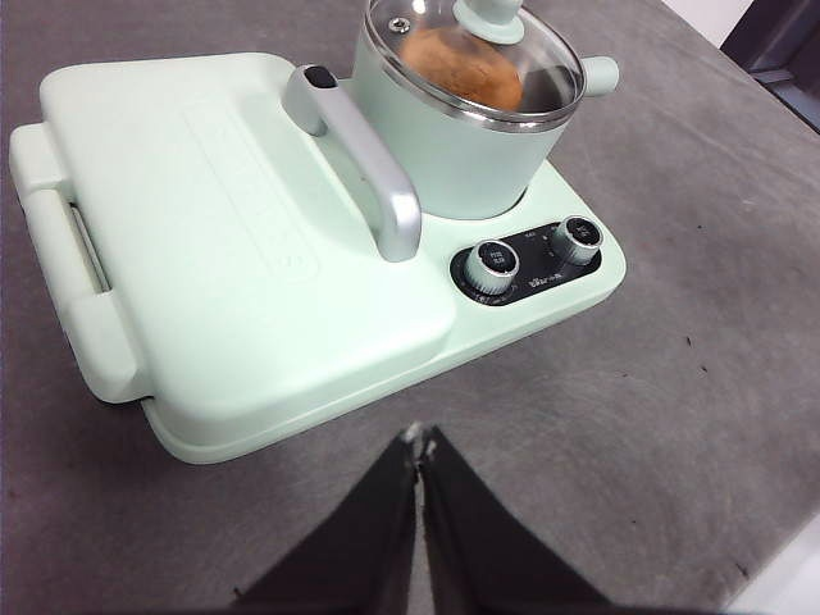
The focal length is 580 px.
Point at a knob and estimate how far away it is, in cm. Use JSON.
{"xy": [491, 268], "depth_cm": 37.5}
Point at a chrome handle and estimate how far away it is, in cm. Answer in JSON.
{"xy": [320, 108], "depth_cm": 34.9}
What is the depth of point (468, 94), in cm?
39.0
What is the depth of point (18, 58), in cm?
47.0
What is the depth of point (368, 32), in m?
0.37
